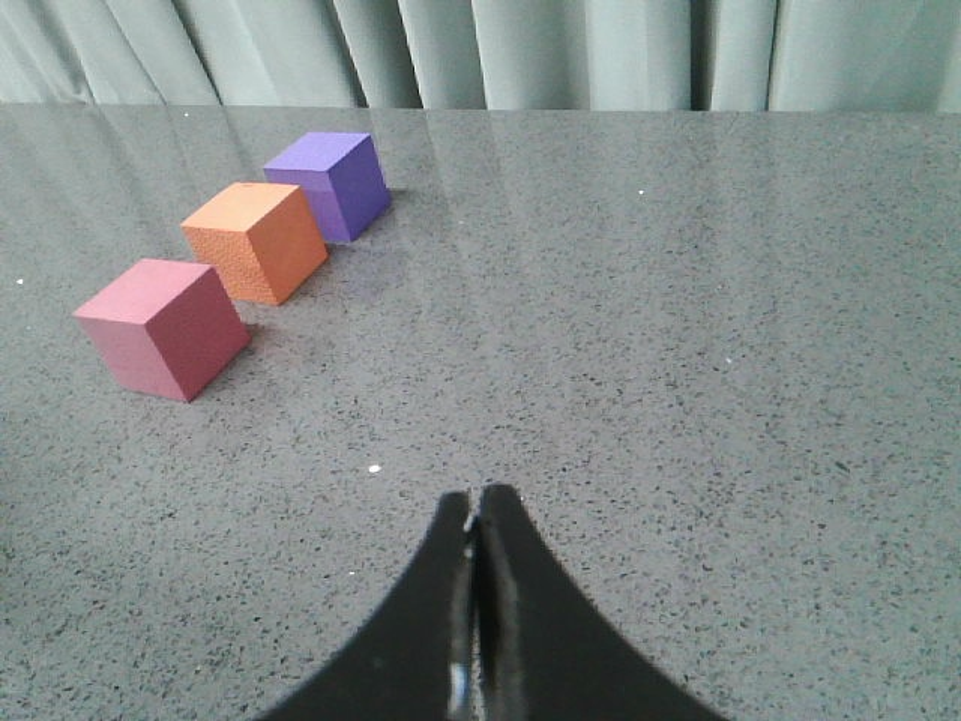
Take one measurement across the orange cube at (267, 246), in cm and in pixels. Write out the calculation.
True size: about 8.5 cm
Edges: (221, 191), (299, 284)
Apparent size = sqrt((299 - 221)^2 + (284 - 191)^2) = 121 px
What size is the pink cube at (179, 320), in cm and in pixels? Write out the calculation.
True size: about 8.2 cm
Edges: (109, 367), (225, 291)
Apparent size = sqrt((225 - 109)^2 + (367 - 291)^2) = 139 px
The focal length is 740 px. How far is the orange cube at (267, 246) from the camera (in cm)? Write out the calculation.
Distance = focal length * true size / apparent size = 740 * 8.5 / 121 = 52.0 cm
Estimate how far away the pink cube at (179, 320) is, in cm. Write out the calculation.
Distance = focal length * true size / apparent size = 740 * 8.2 / 139 = 43.7 cm
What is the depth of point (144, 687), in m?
0.300
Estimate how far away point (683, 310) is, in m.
0.418
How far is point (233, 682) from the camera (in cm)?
29.4
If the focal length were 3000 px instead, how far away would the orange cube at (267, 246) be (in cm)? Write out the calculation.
Distance = focal length * true size / apparent size = 3000 * 8.5 / 121 = 210.7 cm
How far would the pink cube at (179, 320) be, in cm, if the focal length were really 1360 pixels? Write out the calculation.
Distance = focal length * true size / apparent size = 1360 * 8.2 / 139 = 80.2 cm
